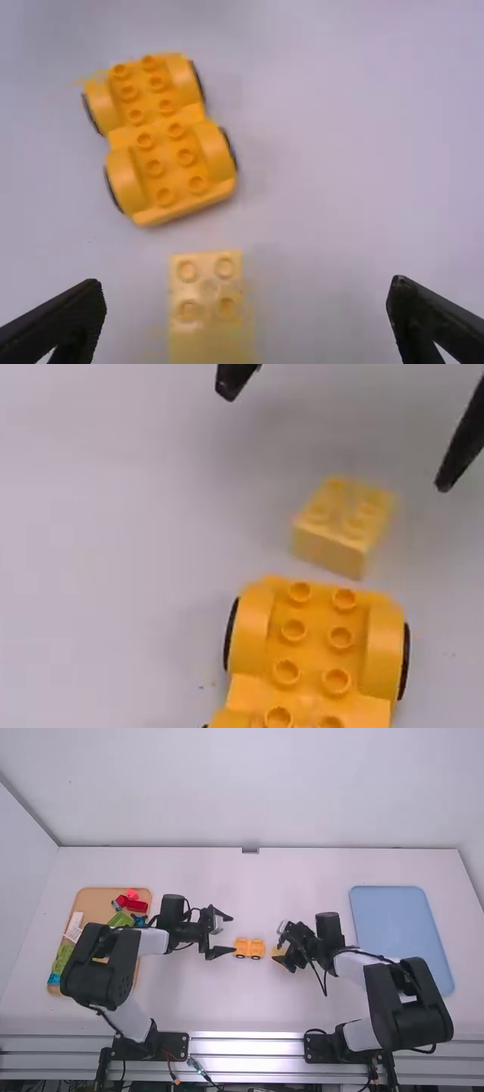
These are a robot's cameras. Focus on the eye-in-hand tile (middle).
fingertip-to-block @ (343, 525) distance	15 cm
